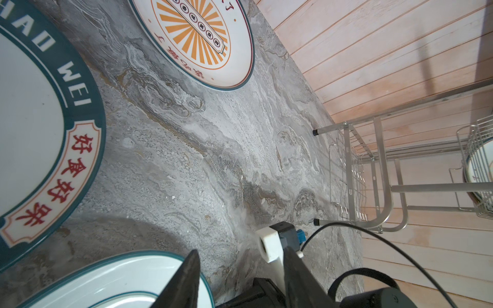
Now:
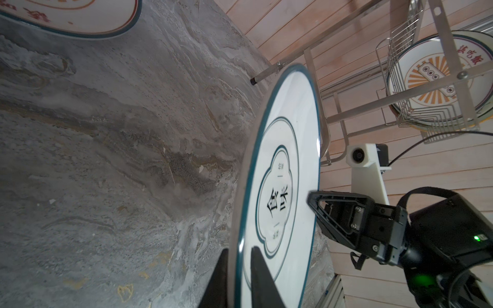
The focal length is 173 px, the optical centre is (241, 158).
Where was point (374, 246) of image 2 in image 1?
moved
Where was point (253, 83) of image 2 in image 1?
[315, 134]
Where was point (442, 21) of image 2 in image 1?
out of view
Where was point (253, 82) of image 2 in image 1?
[315, 133]
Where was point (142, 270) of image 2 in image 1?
[208, 275]
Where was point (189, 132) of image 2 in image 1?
[260, 166]
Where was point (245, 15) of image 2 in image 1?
[318, 77]
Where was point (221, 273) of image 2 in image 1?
on the gripper
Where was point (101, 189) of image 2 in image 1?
[199, 197]
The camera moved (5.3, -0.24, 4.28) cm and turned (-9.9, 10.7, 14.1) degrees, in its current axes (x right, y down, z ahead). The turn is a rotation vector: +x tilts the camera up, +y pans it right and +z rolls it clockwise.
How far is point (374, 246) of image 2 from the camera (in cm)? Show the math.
In image 1: it moved, so can't triangulate
Estimated depth ≈ 20.0 cm
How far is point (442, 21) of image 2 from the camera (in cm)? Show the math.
In image 1: out of view, so can't triangulate
Estimated depth ≈ 24.9 cm
